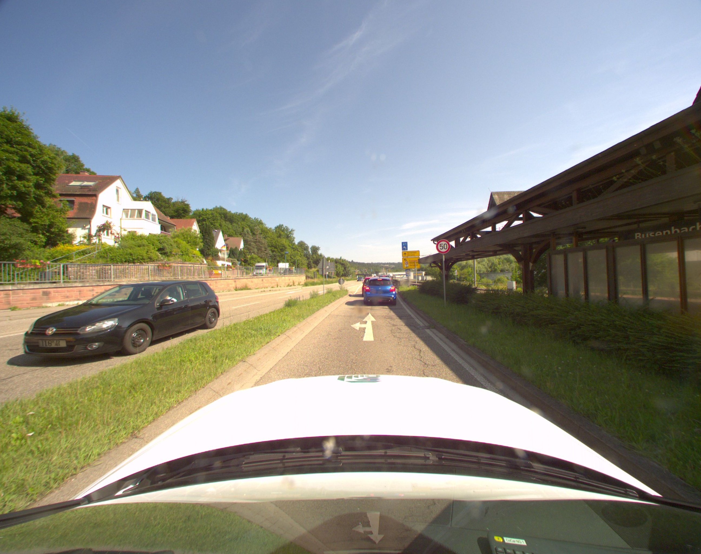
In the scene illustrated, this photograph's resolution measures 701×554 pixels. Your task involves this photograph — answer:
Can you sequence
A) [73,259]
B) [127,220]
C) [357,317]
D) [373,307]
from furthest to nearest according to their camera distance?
1. [127,220]
2. [73,259]
3. [373,307]
4. [357,317]

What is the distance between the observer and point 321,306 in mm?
11453

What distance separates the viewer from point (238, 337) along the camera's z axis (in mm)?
5682

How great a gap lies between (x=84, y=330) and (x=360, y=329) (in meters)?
5.76

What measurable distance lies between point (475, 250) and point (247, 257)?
69.3 meters

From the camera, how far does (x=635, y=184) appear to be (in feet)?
15.7

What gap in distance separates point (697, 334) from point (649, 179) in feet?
9.01

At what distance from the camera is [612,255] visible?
5812 mm

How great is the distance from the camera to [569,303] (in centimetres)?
572

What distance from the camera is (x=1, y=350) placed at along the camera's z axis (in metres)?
5.63

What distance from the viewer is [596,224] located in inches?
275

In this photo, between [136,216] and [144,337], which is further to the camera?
[136,216]

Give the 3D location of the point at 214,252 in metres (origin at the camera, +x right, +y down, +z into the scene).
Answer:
(-32.97, -5.29, 61.36)

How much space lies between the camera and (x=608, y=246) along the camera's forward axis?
19.3ft

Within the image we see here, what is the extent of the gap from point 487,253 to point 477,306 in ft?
24.4

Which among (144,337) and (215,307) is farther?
(215,307)

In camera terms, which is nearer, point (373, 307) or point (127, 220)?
point (373, 307)

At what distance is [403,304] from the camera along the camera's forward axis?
525 inches

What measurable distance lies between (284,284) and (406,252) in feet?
59.2

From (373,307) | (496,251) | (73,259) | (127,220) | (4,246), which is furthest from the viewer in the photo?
(127,220)

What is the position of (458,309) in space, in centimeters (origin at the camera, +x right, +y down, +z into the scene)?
(388, 125, 984)

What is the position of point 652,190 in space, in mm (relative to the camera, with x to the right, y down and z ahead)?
(5099, -1439, 4494)

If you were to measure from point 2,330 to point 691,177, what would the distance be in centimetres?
1625
